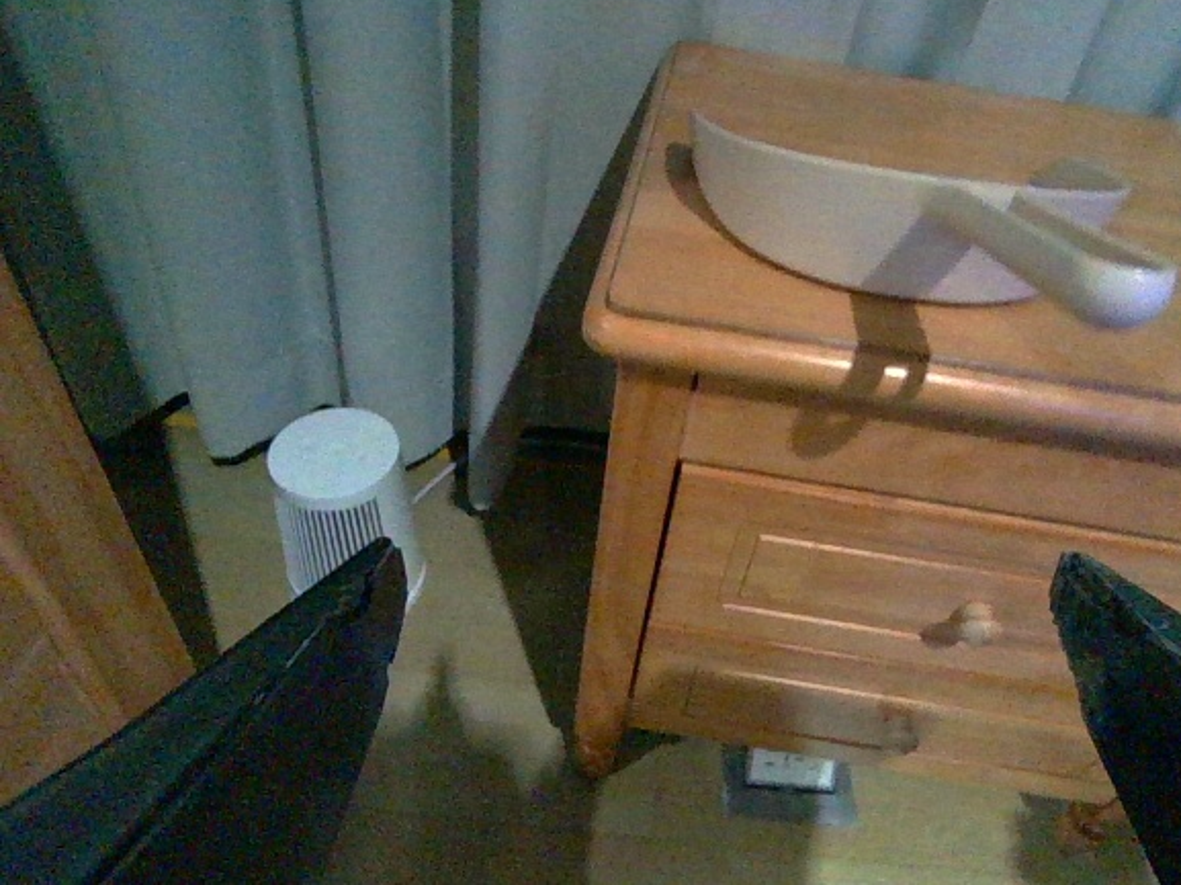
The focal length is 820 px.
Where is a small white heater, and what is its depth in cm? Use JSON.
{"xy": [344, 500], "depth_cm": 66.0}
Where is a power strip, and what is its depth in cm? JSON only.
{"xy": [789, 773], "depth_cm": 70.0}
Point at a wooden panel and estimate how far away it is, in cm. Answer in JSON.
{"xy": [64, 621], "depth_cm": 39.3}
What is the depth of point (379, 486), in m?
0.677
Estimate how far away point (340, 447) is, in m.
0.694
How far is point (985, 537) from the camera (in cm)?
42.1
